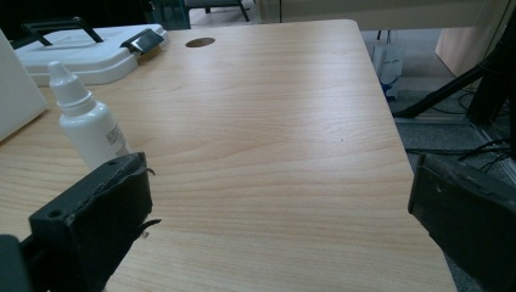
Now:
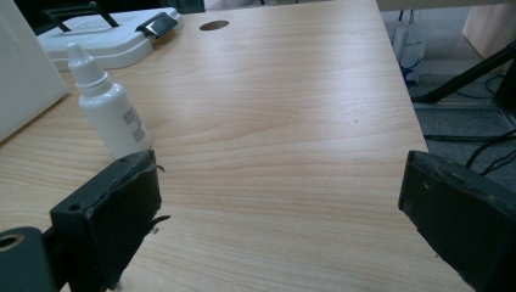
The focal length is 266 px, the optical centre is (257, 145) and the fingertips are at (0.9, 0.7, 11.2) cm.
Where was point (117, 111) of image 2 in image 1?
[100, 130]
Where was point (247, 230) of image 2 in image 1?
[236, 254]
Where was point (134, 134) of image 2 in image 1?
[118, 154]
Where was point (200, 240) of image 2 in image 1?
[186, 265]
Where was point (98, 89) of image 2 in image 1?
[80, 108]
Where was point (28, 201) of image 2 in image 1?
[0, 226]
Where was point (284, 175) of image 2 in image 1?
[272, 196]
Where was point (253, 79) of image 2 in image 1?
[240, 97]
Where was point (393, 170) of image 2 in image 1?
[380, 190]
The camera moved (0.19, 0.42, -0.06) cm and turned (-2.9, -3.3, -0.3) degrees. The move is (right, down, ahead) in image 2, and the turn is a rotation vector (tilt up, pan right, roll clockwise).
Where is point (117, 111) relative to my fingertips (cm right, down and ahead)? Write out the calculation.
Same point in image 1: (100, 130)
Lens distortion: small
Without the rotation = (100, 130) rotated by (2.9, 3.3, 0.3) degrees = (120, 116)
Disparity in y = 116 − 111 = 5 px, too small to triangulate
Depth ≈ 17.4 cm
Right of the camera ≈ -9.3 cm
Down from the camera ≈ -2.3 cm
Offset = (right, down, depth) − fingertips = (-9.3, -2.3, 17.4) − (0.9, 0.7, 11.2) = (-10.2, -3.0, 6.2) cm
Is that point where the fingertips would close? no
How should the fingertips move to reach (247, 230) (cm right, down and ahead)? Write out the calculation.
Same point in image 1: (236, 254)
Lens distortion: small
Without the rotation = (236, 254) rotated by (2.9, 3.3, 0.3) degrees = (251, 238)
Disparity in y = 238 − 230 = 8 px, too small to triangulate
Depth ≈ 13.8 cm
Right of the camera = (x − centre x) × depth / focal length = (247 − 257) × 13.8 / 266 = -0.5 cm
Down from the camera = (y − centre y) × depth / focal length = (230 − 145) × 13.8 / 266 = 4.4 cm
Offset = (right, down, depth) − fingertips = (-0.5, 4.4, 13.8) − (0.9, 0.7, 11.2) = (-1.4, 3.7, 2.6) cm
Is that point where the fingertips would close? no
